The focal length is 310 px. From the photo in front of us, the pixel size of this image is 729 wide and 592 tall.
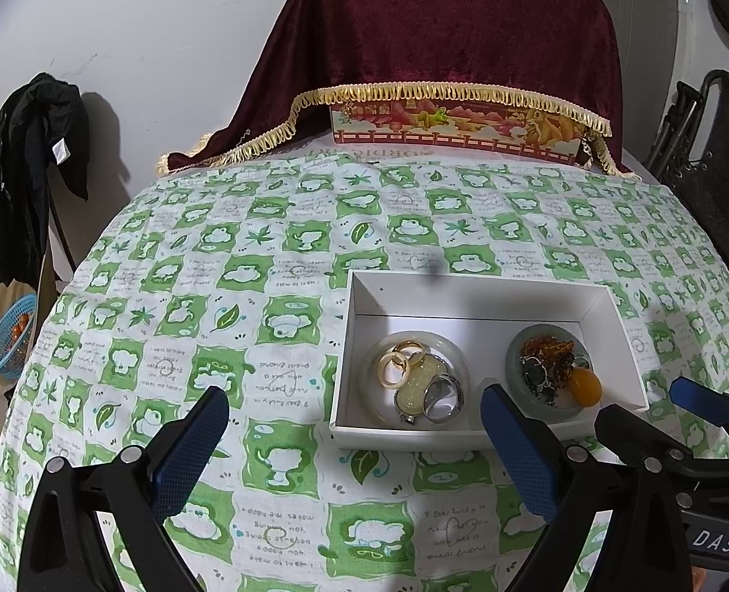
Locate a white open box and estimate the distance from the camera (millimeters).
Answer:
[477,288], 188 millimeters

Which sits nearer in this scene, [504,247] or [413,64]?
[504,247]

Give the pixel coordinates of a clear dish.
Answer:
[380,362]

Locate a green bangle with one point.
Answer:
[513, 362]

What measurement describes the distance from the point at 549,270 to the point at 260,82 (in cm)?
41.5

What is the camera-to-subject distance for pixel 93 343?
0.200 metres

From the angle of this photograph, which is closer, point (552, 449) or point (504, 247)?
point (552, 449)

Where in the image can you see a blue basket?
(11, 336)

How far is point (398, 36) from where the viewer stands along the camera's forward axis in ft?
0.967

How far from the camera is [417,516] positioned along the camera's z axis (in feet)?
0.441

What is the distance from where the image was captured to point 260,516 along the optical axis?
0.431 ft

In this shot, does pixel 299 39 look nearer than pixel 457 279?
No

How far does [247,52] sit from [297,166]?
0.398 metres

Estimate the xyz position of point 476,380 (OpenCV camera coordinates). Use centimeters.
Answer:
(7.2, 5.4, 18.6)

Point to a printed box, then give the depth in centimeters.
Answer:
(456, 128), 39.9 centimeters

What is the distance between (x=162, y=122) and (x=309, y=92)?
491 mm

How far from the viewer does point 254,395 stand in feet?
0.589

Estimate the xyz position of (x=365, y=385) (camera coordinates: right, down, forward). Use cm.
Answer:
(0.1, 5.4, 18.5)

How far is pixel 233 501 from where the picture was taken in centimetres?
13.5

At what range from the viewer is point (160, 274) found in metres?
0.252

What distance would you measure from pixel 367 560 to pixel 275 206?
1.045 feet

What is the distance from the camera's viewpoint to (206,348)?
0.201 meters

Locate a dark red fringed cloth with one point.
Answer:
[451, 31]
